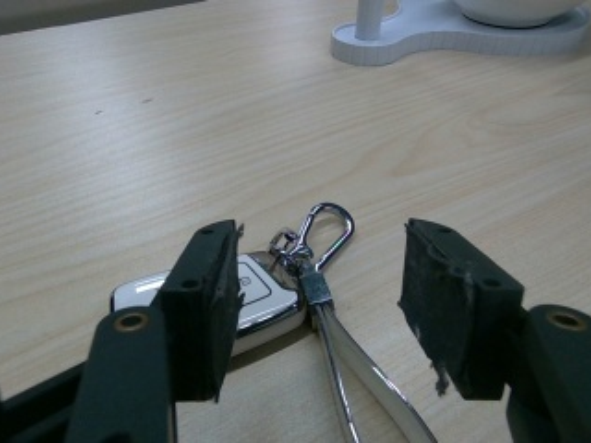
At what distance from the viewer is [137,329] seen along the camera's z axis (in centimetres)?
6.7

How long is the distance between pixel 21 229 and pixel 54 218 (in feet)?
0.049

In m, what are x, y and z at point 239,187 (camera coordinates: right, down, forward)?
(-0.030, -0.018, 0.212)

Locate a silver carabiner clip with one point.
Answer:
[322,231]

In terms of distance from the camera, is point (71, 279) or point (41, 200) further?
point (41, 200)

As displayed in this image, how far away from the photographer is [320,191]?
0.209 meters

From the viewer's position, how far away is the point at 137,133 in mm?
249

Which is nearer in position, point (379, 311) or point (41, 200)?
point (379, 311)

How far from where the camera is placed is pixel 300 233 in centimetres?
17.9

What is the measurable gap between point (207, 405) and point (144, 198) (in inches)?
4.52

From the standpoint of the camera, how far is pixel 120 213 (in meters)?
0.198

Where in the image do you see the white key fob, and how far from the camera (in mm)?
(253,299), 142 mm

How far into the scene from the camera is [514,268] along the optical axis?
0.172m

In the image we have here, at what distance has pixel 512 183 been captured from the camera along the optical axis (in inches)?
8.41

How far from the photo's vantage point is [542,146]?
23.8cm

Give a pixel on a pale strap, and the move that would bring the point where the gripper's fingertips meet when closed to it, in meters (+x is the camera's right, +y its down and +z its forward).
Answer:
(366, 368), offset (0.015, 0.041, 0.018)

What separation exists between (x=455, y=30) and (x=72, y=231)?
1.066 ft

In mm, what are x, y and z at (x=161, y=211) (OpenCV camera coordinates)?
(-67, -5, 199)

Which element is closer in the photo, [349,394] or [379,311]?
[349,394]

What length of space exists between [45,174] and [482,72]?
0.310 meters
